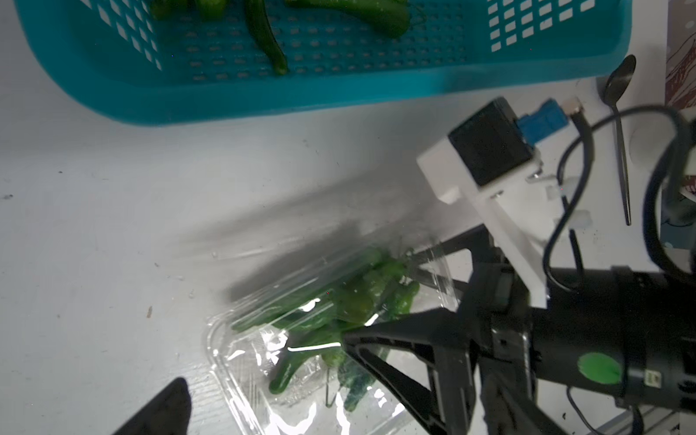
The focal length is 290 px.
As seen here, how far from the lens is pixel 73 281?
0.583 ft

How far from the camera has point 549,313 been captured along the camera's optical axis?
0.15m

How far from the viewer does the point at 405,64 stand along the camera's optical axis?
0.27 metres

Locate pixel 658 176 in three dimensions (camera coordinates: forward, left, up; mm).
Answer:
(142, -140, 17)

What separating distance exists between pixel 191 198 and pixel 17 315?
0.12 metres

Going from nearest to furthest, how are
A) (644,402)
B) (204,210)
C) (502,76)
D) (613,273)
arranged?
(644,402), (613,273), (502,76), (204,210)

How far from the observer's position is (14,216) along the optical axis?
0.17 meters

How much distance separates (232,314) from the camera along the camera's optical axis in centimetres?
22.0

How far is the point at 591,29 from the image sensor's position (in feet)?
0.78

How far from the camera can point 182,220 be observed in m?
0.20

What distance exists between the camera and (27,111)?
0.17 m

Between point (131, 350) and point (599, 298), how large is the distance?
0.28 metres

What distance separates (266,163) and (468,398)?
189 mm

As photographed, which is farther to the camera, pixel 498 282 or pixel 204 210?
pixel 204 210

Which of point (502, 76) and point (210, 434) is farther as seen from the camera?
point (210, 434)

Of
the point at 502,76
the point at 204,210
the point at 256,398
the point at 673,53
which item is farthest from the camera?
the point at 673,53

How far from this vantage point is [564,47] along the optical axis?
0.24m

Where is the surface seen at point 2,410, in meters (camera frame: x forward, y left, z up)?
(0.166, 0.215, -0.112)

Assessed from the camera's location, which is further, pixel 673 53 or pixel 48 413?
pixel 673 53

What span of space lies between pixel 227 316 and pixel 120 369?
75 millimetres

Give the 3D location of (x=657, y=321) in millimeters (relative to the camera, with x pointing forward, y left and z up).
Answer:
(135, -135, -43)

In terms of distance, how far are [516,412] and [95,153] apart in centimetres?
24.7
